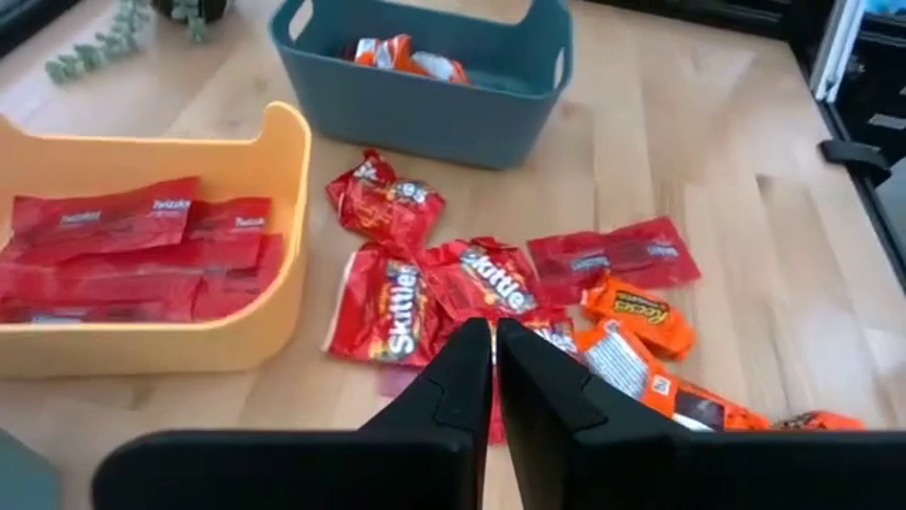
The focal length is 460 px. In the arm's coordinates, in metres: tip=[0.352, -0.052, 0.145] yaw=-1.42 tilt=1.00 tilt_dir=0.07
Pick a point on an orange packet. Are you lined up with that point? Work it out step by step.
Orange packet: at (615, 299)
Where the gripper would land if lowered straight down: (440, 476)
Error right in the picture ~ 0.104 m
Error up in the picture ~ 0.099 m
Picture right, in the arm's axes = (cos(yaw), sin(yaw)) = (cos(-1.42), sin(-1.42)) = (0.150, -0.989)
Picture up, in the arm's axes = (-sin(yaw), cos(yaw)) = (0.989, 0.150)
Move = error right * picture right + error up * picture up = 0.104 * (0.150, -0.989) + 0.099 * (0.989, 0.150) = (0.114, -0.088) m
Goal = tip + move = (0.352, -0.052) + (0.114, -0.088) = (0.466, -0.140) m
Length of the move = sqrt(0.114**2 + (-0.088)**2) = 0.144 m
Lined up (within 0.02 m)? 0.144 >= 0.02, so no
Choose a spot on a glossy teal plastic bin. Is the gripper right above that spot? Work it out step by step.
Glossy teal plastic bin: at (470, 125)
Where the gripper would land if lowered straight down: (440, 476)
Error right in the picture ~ 0.011 m
Error up in the picture ~ 0.209 m
Picture right, in the arm's axes = (cos(yaw), sin(yaw)) = (cos(-1.42), sin(-1.42)) = (0.150, -0.989)
Picture up, in the arm's axes = (-sin(yaw), cos(yaw)) = (0.989, 0.150)
Move = error right * picture right + error up * picture up = 0.011 * (0.150, -0.989) + 0.209 * (0.989, 0.150) = (0.208, 0.020) m
Goal = tip + move = (0.352, -0.052) + (0.208, 0.020) = (0.560, -0.032) m
Length of the move = sqrt(0.208**2 + 0.020**2) = 0.209 m
Lined up (within 0.02 m)? 0.209 >= 0.02, so no
